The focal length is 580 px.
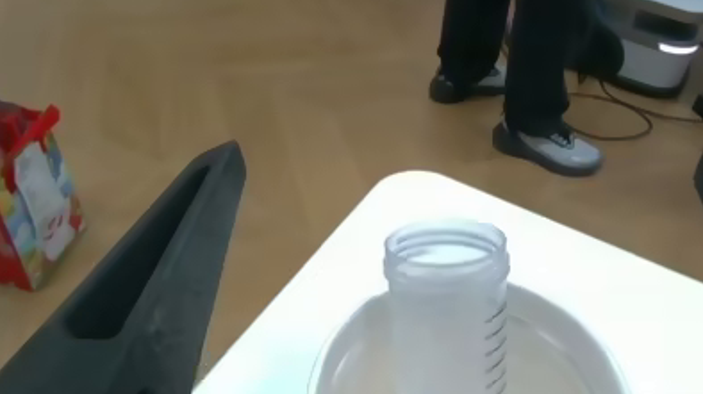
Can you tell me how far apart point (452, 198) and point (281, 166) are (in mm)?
1088

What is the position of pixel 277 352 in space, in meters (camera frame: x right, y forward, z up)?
(-0.029, 0.238, -0.062)

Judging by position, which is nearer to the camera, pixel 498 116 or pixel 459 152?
pixel 459 152

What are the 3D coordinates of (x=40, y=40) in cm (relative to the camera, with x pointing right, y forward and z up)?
(-86.9, 173.2, 44.5)

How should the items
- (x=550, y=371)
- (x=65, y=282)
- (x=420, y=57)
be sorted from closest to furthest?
(x=550, y=371) → (x=65, y=282) → (x=420, y=57)

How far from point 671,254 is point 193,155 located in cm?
110.5

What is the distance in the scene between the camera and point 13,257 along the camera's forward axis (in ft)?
3.425

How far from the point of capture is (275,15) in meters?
1.892

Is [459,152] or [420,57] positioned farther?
[420,57]

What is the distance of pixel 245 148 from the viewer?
1412 millimetres

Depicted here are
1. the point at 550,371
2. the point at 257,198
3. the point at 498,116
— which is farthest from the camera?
the point at 498,116

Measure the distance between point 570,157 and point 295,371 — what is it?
1.241m

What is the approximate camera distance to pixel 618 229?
4.076 feet

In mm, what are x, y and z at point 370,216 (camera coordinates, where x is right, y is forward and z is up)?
(10, 292, -10)

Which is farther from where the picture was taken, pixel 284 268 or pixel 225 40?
pixel 225 40

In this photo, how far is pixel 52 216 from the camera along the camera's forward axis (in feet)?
3.598

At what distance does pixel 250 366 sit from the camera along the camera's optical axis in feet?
0.770

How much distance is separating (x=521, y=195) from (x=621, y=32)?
2.182 ft

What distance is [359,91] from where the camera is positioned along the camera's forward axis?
1.597m

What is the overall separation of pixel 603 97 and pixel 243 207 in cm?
107.3

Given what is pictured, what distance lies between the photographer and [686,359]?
234 millimetres

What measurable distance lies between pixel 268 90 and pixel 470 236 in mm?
1506

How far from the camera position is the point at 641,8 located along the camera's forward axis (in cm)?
150.6
